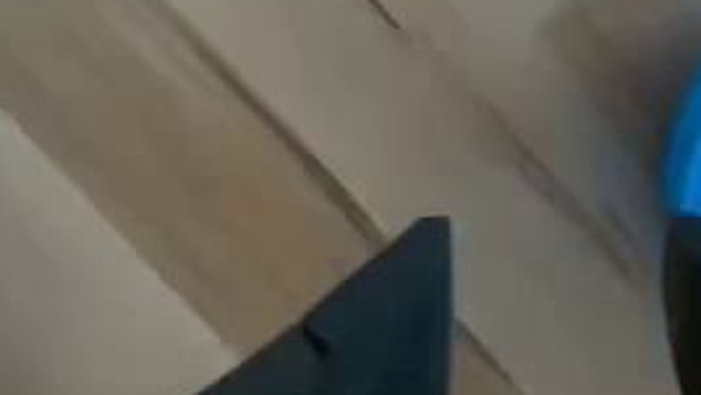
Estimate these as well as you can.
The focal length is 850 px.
**So how far away from us is the spot at pixel (166, 64) in this picture in inches?**
7.6

**What distance is the spot at pixel (1, 124) from the camera at in inches?**
7.8

**How far from the camera would you say the spot at pixel (561, 218) is in inches?**
7.9

**How far away from the viewer does the spot at pixel (66, 145) sit in inches?**
7.8

**Find the distance between the spot at pixel (388, 119) and the camera. I need it in inches.**
7.7

**Estimate how far from the lens the spot at pixel (453, 134) is. I need it in inches.**
7.7

**Please tell me the depth of the spot at pixel (69, 343) as seen from the camera. I need it in inches.**
8.3

